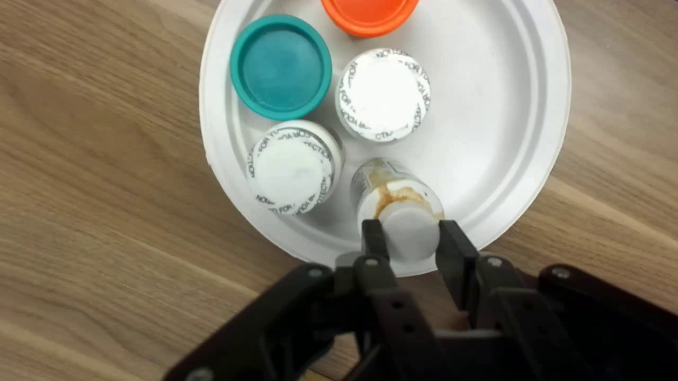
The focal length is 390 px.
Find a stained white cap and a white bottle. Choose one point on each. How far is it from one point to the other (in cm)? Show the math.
Stained white cap: at (408, 220), depth ~ 16.2 cm
White bottle: at (295, 157), depth ~ 17.2 cm
Difference in the image plane ~ 5.6 cm
Depth difference = 17.2 - 16.2 = 1.0 cm
Total distance = sqrt(difference in the image plane**2 + depth difference**2) = sqrt(5.6**2 + 1.0**2) = 5.7 cm
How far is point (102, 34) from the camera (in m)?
0.246
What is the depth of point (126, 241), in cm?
27.3
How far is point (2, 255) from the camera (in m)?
0.279
